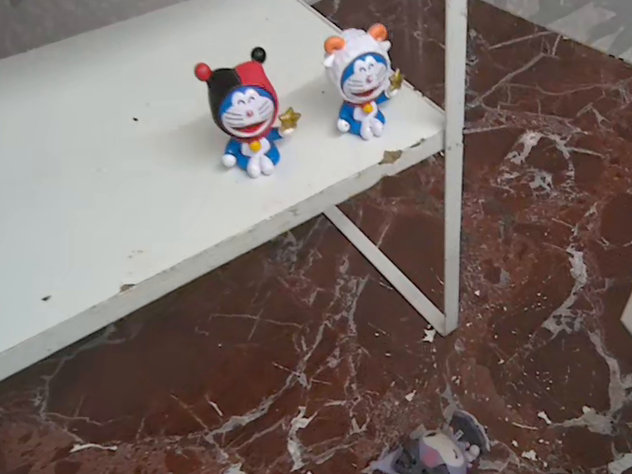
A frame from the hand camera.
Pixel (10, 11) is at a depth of 64.1 cm.
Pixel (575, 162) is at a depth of 54.7 cm.
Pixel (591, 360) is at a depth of 40.3 cm.
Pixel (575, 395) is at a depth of 38.7 cm.
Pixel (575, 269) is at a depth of 46.2 cm.
